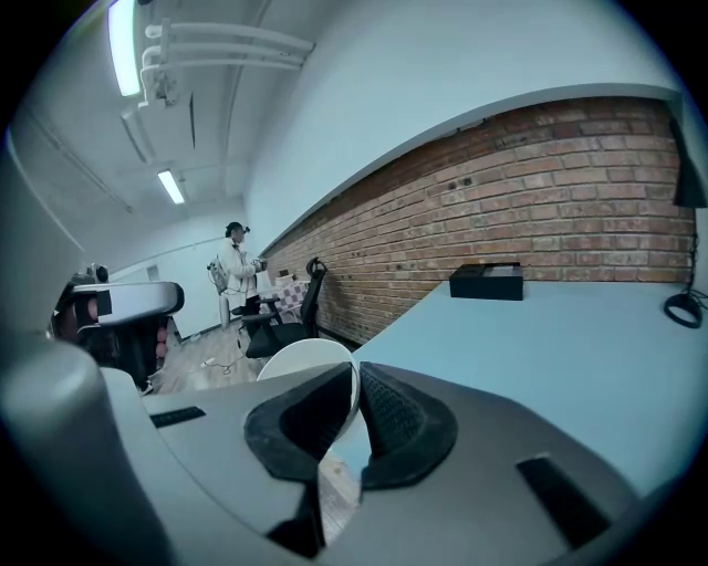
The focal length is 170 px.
Q: Check if pixel (377, 323) is closer to camera than pixel (472, 167).
A: no
Q: Depth ordering question: pixel (237, 337) in front of pixel (283, 205) relative to the camera?
A: no
Q: Depth of pixel (272, 273) from the viewer? I need it in metres.
A: 3.66 m
Q: Please tell me the depth of pixel (339, 184) as seen from the camera. I need it in metres.
A: 0.98 m
Q: what is distance of pixel (302, 254) to the camera
I need it in metres.
A: 2.03 m
Q: Please give distance of pixel (377, 323) from pixel (237, 337). I need it in metres.
A: 2.87 m
